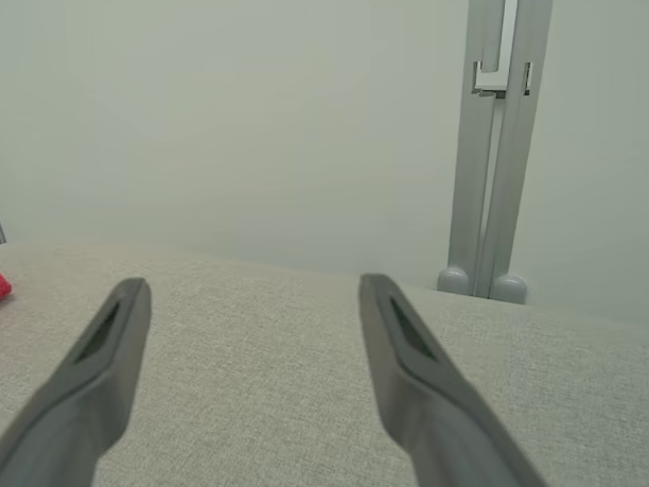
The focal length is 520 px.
Need the closer of point (x=421, y=23) and point (x=456, y=263) to the camera.
point (x=421, y=23)
What depth would a depth sensor at the camera report for point (x=597, y=424), in inches?
roughly 12.0 in
distance from camera to point (x=472, y=64), in inches?
roughly 24.5 in
